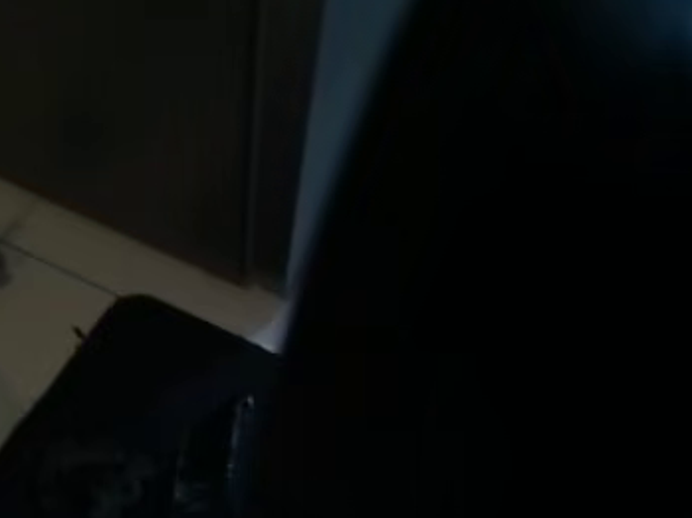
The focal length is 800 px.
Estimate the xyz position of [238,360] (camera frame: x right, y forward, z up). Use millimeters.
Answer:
(-113, 829, -107)

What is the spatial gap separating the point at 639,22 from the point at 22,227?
944 mm

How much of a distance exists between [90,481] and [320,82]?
40.0 cm

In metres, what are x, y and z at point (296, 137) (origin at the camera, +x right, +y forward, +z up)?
(-0.043, 0.685, 0.100)

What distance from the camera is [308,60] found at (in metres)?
0.621

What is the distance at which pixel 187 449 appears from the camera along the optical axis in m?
0.079

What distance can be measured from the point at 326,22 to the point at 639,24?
575mm

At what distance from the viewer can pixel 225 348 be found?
2.743ft

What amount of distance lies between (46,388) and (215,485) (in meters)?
0.779

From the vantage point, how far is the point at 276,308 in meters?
0.881

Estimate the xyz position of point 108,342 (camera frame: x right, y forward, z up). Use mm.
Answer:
(-251, 823, -88)

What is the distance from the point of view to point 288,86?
650 millimetres

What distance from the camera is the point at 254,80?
2.160 feet

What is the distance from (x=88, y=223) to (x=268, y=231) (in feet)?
0.858

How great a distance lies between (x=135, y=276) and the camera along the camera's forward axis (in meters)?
0.882

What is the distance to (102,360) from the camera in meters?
0.809

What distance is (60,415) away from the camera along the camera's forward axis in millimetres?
765

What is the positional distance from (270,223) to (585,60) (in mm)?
738
